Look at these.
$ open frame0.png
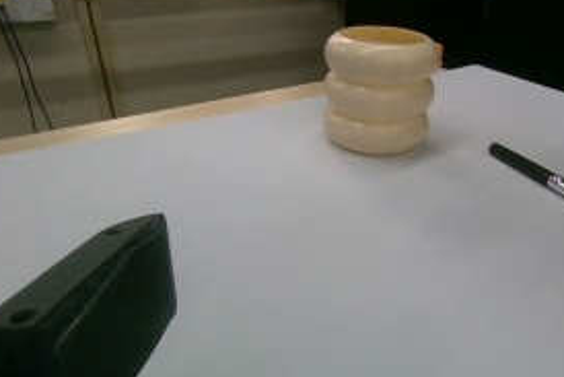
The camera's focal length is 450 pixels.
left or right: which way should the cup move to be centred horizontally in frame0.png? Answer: left
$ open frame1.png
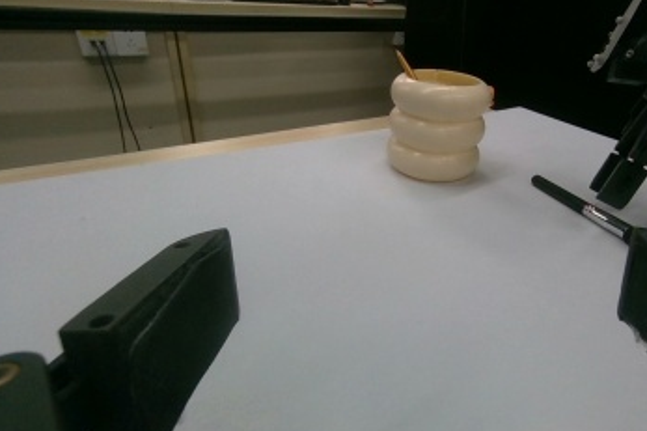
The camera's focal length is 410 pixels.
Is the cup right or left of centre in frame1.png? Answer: right
